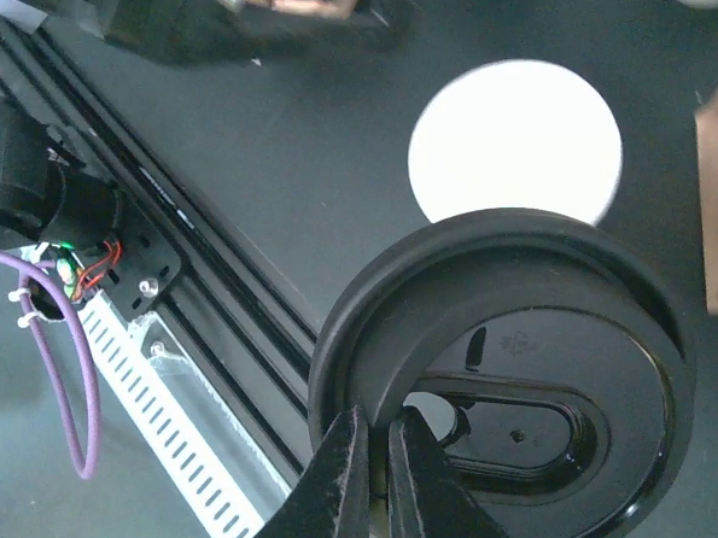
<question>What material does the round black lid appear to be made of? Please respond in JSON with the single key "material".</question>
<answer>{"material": "plastic"}</answer>
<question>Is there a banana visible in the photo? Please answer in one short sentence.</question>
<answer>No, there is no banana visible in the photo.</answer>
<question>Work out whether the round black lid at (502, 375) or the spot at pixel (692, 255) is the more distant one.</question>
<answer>the spot at pixel (692, 255)</answer>
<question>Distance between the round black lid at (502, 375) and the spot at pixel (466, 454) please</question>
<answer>around 2.2 centimetres</answer>
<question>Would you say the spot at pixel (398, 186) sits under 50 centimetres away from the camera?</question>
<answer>yes</answer>
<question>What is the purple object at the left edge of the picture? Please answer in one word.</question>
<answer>Cable</answer>
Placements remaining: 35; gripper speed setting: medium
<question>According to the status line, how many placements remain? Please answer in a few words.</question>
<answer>35 placements remain</answer>
